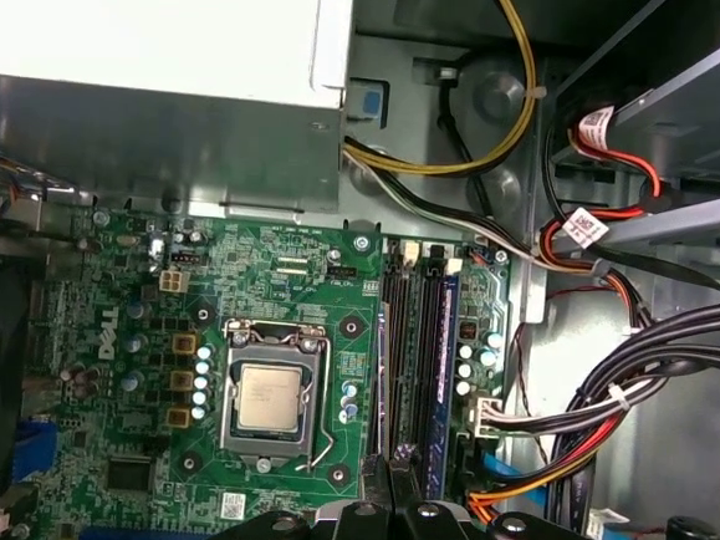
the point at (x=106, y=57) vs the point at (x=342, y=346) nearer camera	The point at (x=106, y=57).
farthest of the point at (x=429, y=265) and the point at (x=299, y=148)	The point at (x=429, y=265).
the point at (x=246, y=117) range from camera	12.4 cm.
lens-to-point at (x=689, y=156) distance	23.1 cm.
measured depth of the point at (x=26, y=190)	23.5 cm.
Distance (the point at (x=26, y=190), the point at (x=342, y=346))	17.1 cm.
